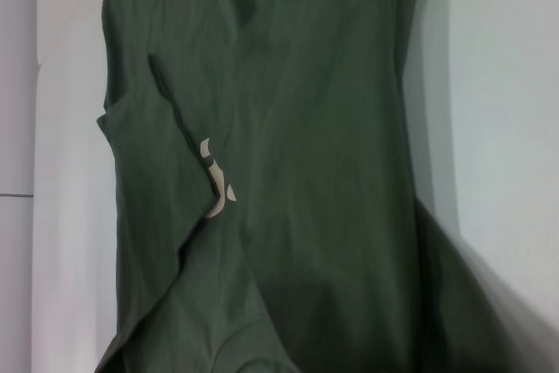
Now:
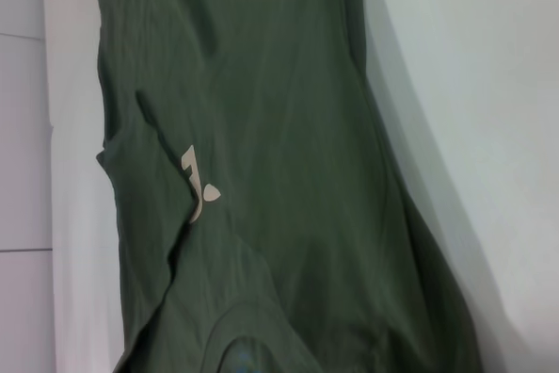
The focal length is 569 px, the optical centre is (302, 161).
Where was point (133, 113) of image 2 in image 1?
[143, 79]
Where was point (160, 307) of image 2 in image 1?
[163, 299]
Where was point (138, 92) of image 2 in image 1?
[151, 56]
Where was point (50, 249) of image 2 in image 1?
[31, 196]
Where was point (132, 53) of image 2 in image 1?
[145, 9]
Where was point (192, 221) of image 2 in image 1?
[210, 216]
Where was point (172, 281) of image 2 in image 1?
[179, 275]
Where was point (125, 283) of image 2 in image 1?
[123, 263]
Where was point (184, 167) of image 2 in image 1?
[204, 154]
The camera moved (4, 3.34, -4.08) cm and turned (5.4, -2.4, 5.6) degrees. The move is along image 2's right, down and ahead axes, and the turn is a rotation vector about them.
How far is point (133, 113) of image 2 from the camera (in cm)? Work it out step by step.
Same point in image 1: (143, 79)
Lens distortion: small
Without the rotation = (143, 79) rotated by (-5.4, 2.4, -5.6) degrees = (165, 148)
Shift in y = 148 - 113 = 35 px
Pixels from centre = 148 - 161 = -13 px
Depth = (focal length · move down - pixels from centre · move ahead) / shift = (569 · 3.34 - (-13) · (-4.08)) / 35 = (1900.46 - 53.04) / 35 = 1847.42 / 35 = 52.8 cm
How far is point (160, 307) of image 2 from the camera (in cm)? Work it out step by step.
Same point in image 1: (163, 299)
Lens distortion: small
Without the rotation = (163, 299) rotated by (-5.4, 2.4, -5.6) degrees = (201, 368)
Shift in y = 368 - 307 = 61 px
Pixels from centre = 368 - 161 = 207 px
Depth = (focal length · move down - pixels from centre · move ahead) / shift = (569 · 3.34 - 207 · (-4.08)) / 61 = (1900.46 - (-844.56)) / 61 = 2745.02 / 61 = 45.0 cm
